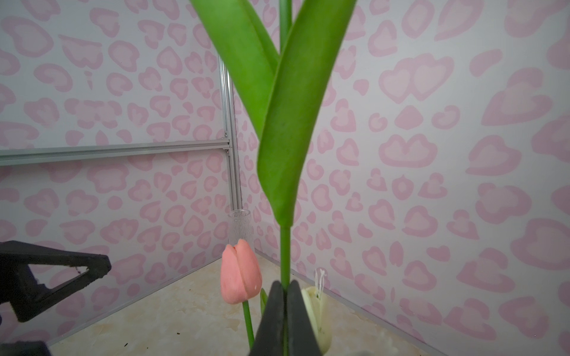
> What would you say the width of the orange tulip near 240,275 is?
0.031 m
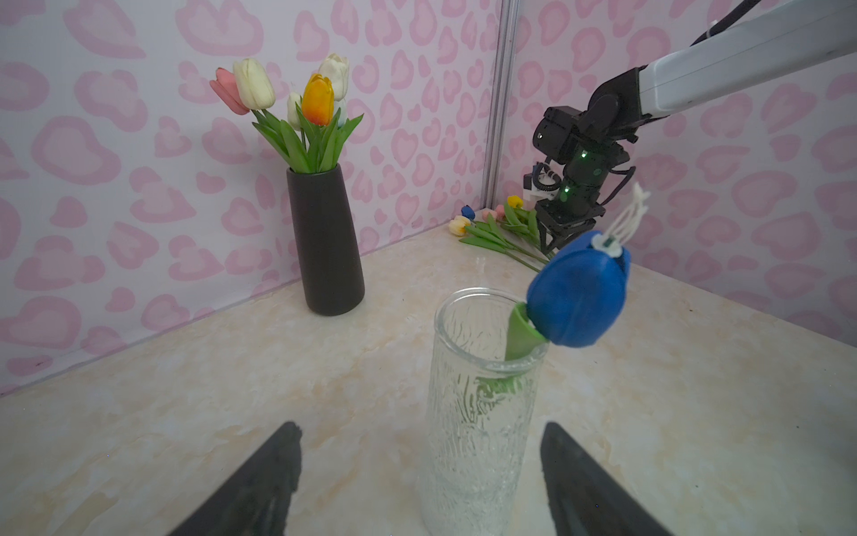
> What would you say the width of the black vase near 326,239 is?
0.084 m
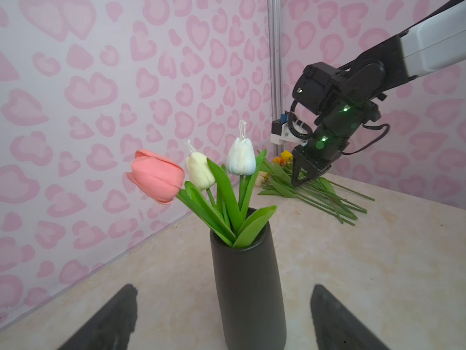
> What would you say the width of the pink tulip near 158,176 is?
0.042 m
